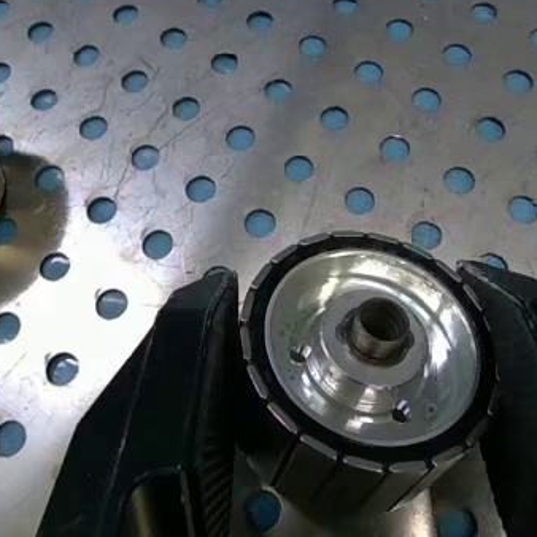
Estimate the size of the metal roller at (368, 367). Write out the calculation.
True span ≈ 4.2 cm
Endpoints: (368, 234), (368, 512)
Span in the image = 512 − 234 = 278 px
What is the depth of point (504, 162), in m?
0.135
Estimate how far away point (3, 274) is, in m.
0.127
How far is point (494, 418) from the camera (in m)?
0.086
